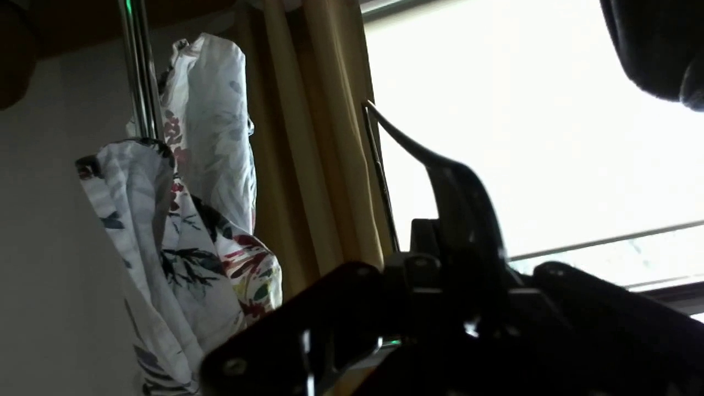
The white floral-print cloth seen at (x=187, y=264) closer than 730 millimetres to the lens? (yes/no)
yes
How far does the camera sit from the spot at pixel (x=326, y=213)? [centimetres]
113.3
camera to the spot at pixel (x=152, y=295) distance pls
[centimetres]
26.0
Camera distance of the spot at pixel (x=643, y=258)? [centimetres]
136.2
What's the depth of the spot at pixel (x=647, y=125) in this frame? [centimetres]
129.9
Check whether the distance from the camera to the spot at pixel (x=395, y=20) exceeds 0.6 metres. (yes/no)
yes
